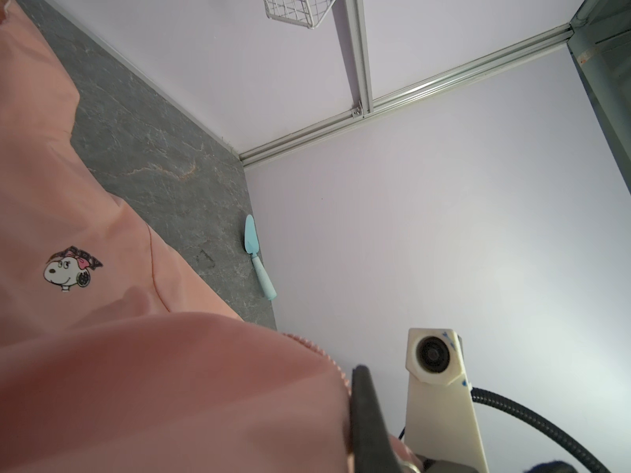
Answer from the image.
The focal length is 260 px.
The surface at <337, 205> or the cartoon chest badge at <71, 269>: which one is nearer the camera? the cartoon chest badge at <71, 269>
Which lies at the greater depth: the surface at <603, 231> or the surface at <24, 157>? the surface at <603, 231>
Checking: how far is the surface at <70, 168> from my camera right now? Round it. Don't use digits. twenty-six centimetres
i need the depth for the surface at <464, 112>
Round it. Don't use digits. seventy centimetres
